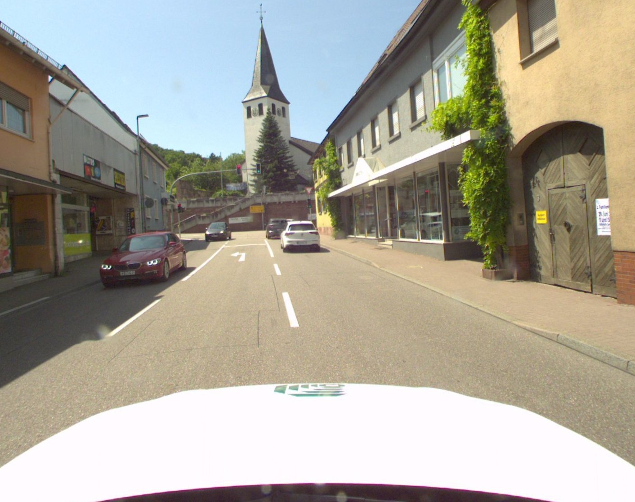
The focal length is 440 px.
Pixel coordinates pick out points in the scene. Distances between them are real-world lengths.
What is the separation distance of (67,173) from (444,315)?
1496 cm

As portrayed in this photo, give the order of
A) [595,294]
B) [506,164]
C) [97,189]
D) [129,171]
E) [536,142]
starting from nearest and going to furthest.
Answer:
[595,294]
[536,142]
[506,164]
[97,189]
[129,171]

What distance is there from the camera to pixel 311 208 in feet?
212

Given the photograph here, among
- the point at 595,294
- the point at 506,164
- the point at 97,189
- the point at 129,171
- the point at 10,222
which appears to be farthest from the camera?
the point at 129,171

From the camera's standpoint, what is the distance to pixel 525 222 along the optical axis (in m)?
9.45

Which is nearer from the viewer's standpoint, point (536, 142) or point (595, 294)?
point (595, 294)

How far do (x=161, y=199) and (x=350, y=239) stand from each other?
58.3 ft

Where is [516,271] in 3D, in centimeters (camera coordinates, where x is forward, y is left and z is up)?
(953, -422, -42)

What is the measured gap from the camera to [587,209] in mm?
7605

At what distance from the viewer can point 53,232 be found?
46.8ft

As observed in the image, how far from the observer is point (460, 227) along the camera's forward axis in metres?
13.5

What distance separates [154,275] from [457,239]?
9.07 meters

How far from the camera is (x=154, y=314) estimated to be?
25.0 feet

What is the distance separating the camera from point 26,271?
13.8 m

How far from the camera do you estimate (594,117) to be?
6.80 meters

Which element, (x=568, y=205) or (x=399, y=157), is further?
(x=399, y=157)

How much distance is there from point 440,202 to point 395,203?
677cm

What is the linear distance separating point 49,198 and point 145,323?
967 cm

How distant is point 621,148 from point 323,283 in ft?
20.9

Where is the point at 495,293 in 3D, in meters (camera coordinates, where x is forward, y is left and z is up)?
(9.20, -3.64, -0.83)

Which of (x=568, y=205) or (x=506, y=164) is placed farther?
(x=506, y=164)

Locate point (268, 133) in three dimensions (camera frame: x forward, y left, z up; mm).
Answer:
(69745, 8131, 18911)

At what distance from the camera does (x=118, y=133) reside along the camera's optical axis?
26037mm
